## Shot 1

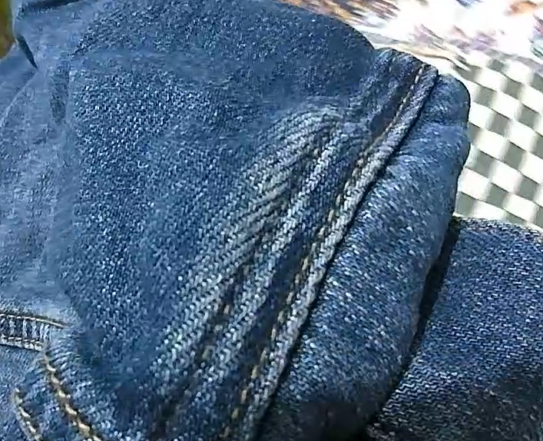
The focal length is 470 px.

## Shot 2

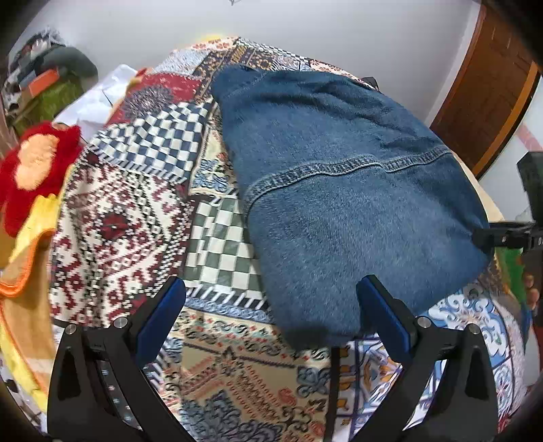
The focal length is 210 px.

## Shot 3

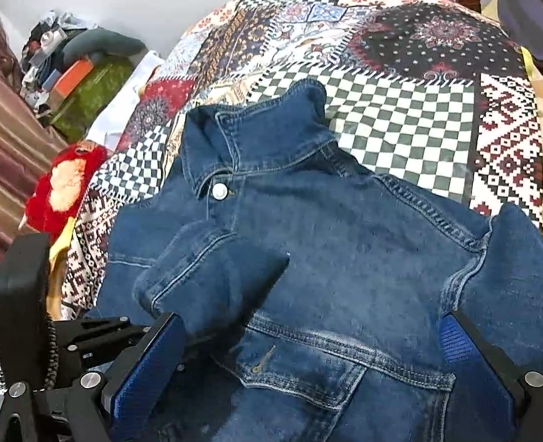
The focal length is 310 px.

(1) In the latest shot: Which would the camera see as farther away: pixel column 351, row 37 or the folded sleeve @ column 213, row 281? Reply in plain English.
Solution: It's pixel column 351, row 37.
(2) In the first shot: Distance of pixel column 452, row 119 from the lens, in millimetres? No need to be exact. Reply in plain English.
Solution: The depth is 86 mm.
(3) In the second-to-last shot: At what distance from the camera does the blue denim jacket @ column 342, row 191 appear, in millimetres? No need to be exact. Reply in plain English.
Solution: The camera is 151 mm from the blue denim jacket @ column 342, row 191.
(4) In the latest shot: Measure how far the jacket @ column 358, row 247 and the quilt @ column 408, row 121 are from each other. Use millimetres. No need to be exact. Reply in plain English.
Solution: Estimated: 149 mm.
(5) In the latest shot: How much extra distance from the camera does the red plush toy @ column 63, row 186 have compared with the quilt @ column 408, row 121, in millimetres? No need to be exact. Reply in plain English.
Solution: 358 mm more distance.
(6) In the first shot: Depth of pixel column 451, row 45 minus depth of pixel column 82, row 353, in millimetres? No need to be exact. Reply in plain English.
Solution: 233 mm more distance.
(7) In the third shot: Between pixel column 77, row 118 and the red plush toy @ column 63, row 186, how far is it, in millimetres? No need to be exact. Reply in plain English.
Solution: Best guess: 1043 mm.
